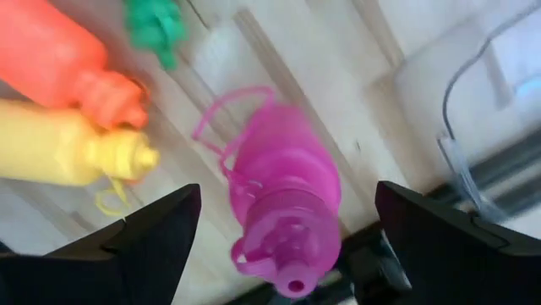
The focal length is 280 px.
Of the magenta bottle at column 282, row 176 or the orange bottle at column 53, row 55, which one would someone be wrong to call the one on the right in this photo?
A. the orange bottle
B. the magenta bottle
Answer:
A
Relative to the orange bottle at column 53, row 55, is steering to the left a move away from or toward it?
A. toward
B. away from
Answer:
A
